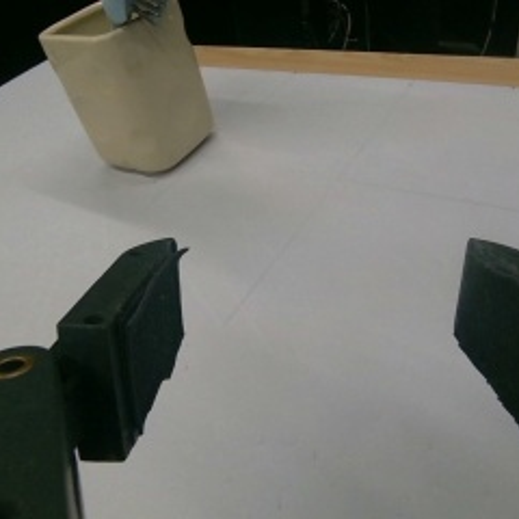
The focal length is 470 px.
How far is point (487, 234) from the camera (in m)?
0.258
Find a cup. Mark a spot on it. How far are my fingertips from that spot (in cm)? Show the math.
Where the fingertips would meet: at (319, 286), depth ≈ 11.2 cm
Cup: at (128, 98), depth ≈ 31.6 cm
Ahead = object depth − fingertip depth = 31.6 − 11.2 = 20.4 cm
Right of the fingertips ≈ -11.3 cm
Down from the fingertips ≈ -11.5 cm
Total distance = √(ahead² + right² + down²) = √(20.4² + (-11.3)² + (-11.5)²) = 26.0 cm
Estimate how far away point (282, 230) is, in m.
0.292
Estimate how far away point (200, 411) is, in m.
0.212
